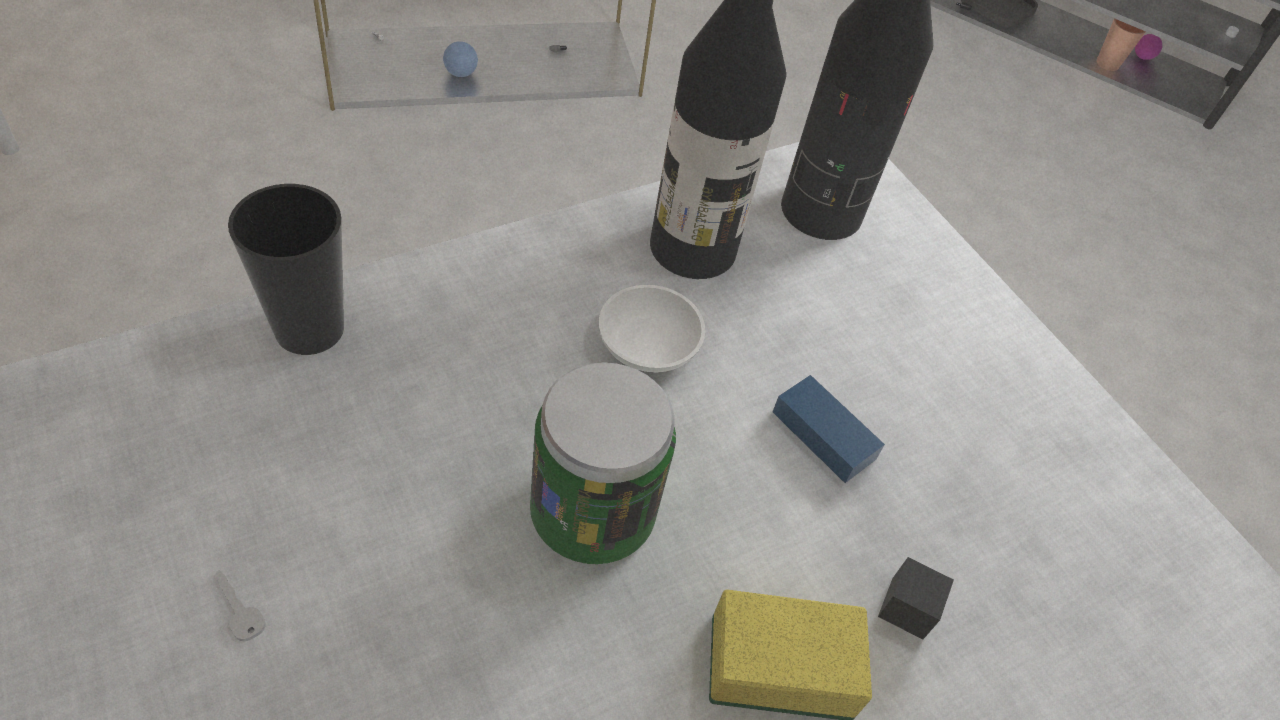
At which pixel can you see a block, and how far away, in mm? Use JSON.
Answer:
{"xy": [828, 428], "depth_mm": 738}

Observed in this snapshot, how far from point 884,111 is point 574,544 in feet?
1.350

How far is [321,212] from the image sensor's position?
705 millimetres

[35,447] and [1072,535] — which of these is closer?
[35,447]

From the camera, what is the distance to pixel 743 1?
66.3 cm

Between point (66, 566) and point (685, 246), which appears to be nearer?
point (66, 566)

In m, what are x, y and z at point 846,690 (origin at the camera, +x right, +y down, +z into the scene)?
(0.123, 0.197, 0.598)

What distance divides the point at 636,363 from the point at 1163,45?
2181 millimetres

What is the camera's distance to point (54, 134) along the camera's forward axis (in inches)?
69.58

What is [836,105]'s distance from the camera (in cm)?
78.9

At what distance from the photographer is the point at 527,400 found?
2.452 feet

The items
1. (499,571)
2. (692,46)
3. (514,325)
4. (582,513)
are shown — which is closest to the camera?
(582,513)

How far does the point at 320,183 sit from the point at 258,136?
0.558 ft

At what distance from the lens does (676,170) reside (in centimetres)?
76.8

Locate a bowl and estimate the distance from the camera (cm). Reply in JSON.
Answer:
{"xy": [651, 328], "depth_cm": 79.9}

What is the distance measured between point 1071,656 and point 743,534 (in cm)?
23.2

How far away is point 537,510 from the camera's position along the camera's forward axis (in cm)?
65.5

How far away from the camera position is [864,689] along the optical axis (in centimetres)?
60.0

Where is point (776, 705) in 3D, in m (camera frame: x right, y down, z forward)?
(0.084, 0.213, 0.616)
